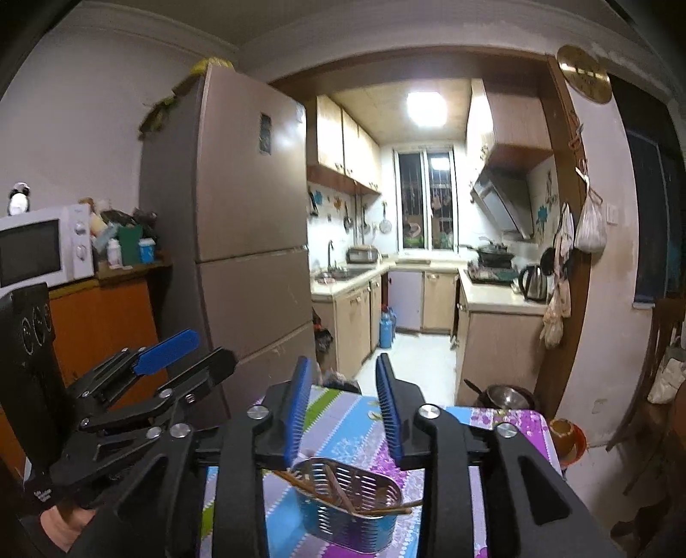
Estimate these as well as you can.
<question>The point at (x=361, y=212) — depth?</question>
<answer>330 centimeters</answer>
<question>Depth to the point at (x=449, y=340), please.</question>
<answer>269 centimeters</answer>
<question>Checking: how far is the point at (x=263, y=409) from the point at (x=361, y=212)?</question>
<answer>341 centimeters</answer>
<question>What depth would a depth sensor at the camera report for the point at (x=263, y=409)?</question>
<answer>8 centimeters</answer>
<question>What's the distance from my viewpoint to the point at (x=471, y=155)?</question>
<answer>215 centimeters</answer>
